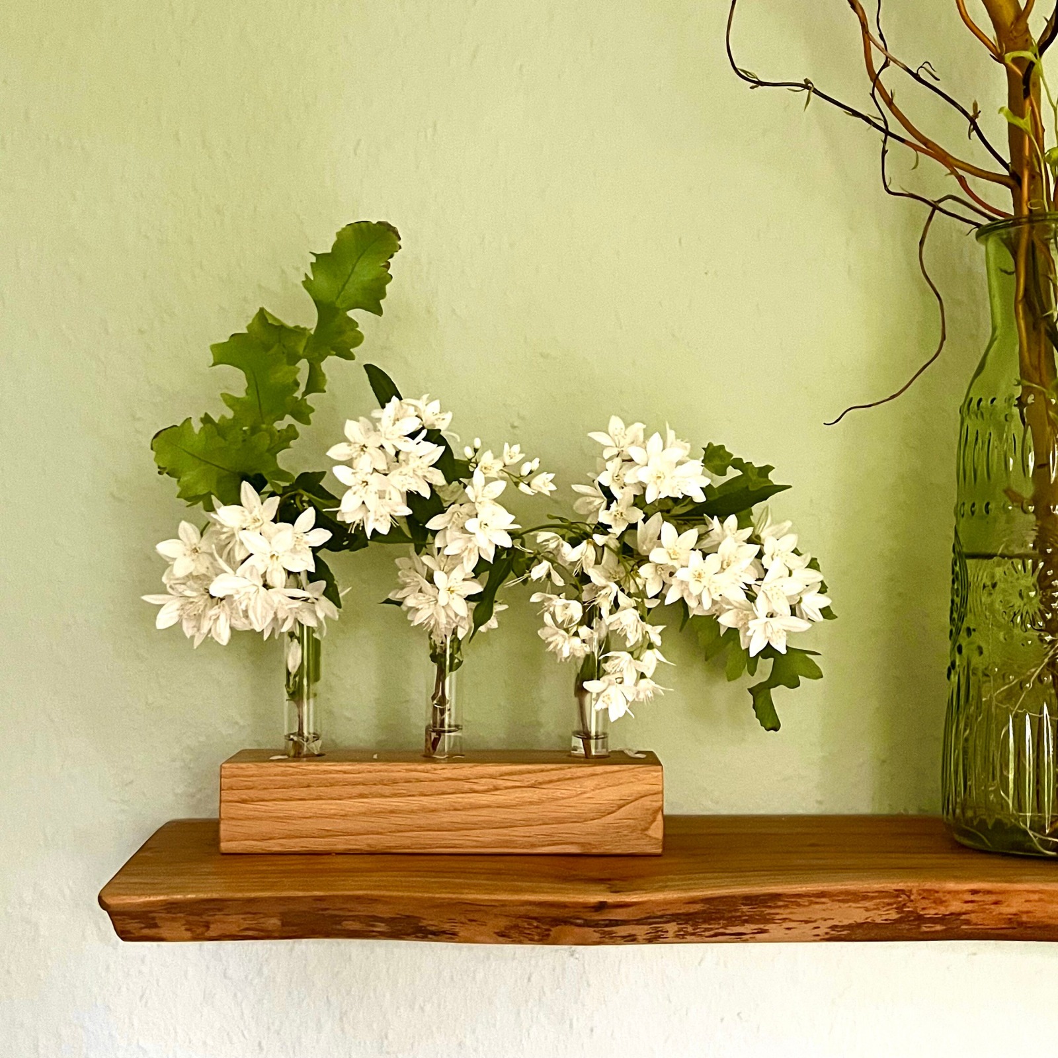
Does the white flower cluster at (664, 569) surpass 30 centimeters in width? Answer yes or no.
no

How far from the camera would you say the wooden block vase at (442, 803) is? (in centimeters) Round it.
77 centimeters

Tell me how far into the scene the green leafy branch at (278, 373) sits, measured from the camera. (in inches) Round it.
30 inches

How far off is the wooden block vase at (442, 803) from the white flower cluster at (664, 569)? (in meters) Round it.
0.16 meters

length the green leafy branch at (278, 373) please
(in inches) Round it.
7 inches

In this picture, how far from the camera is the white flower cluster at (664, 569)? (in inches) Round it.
31 inches

